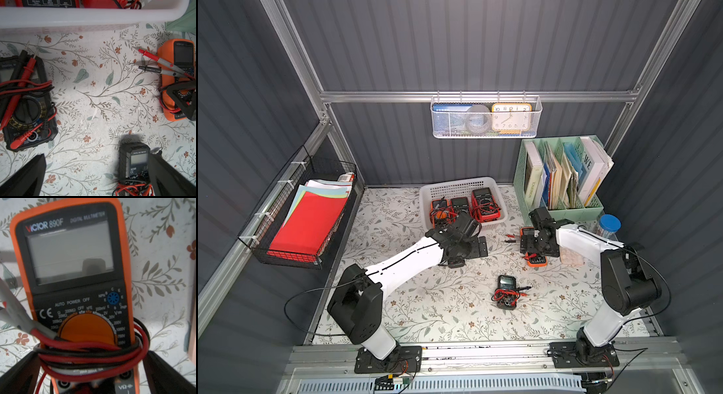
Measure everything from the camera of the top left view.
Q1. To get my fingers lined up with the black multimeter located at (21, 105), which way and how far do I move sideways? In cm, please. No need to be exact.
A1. Best guess: 10 cm to the left.

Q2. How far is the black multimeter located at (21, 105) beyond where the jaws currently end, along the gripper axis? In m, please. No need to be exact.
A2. Something like 0.07 m.

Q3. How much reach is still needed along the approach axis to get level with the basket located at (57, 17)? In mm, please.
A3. I'd say 50 mm.

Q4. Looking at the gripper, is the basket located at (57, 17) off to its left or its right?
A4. I'd say left.

